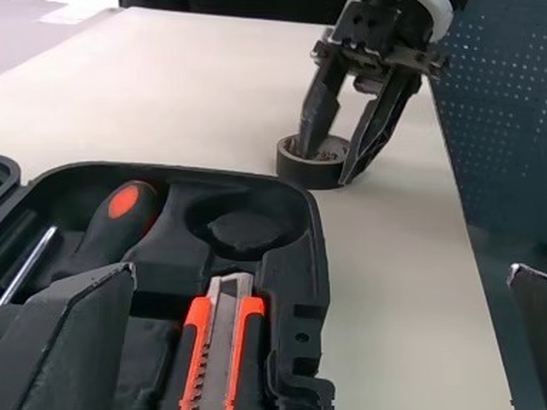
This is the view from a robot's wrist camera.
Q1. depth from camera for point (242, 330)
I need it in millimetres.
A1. approx. 198 millimetres

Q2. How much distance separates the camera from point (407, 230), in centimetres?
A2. approx. 31 centimetres

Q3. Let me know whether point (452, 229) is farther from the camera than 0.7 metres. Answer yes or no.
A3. no

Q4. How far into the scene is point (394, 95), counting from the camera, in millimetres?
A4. approx. 331 millimetres

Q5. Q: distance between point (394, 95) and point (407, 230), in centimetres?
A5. approx. 8 centimetres

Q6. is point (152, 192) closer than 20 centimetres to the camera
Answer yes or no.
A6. no

